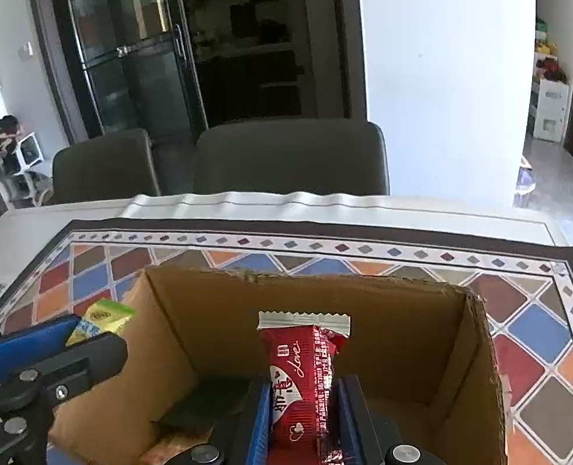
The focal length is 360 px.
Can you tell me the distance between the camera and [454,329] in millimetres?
208

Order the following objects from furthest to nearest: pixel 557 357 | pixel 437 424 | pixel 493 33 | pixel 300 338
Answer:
pixel 493 33 → pixel 557 357 → pixel 437 424 → pixel 300 338

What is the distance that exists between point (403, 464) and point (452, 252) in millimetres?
433

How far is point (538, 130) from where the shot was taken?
104.77 inches

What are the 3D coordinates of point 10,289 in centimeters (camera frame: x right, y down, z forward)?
(-53.2, 8.4, 53.8)

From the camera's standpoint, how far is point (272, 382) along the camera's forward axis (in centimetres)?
10.6

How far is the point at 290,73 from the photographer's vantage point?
3050 millimetres

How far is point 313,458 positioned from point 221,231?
0.488m

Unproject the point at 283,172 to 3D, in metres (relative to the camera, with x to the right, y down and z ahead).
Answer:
(-0.006, -0.110, 0.649)

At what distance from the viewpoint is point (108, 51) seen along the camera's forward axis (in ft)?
4.818

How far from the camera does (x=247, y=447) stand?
7.3 centimetres

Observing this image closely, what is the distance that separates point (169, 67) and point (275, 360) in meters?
1.659

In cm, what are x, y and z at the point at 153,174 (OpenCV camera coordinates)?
(-32.1, -14.8, 83.1)

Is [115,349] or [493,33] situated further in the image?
[493,33]

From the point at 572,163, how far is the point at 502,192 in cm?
190.3

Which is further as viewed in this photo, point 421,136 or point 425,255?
point 421,136

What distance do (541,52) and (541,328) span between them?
11.668 feet

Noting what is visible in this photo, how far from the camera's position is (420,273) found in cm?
42.3

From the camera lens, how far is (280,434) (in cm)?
9.5

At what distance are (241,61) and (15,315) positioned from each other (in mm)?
3148

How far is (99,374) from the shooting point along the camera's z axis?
4.71 inches

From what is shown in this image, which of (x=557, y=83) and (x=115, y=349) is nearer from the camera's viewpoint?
(x=115, y=349)

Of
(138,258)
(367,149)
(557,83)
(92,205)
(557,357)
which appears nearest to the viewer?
(557,357)
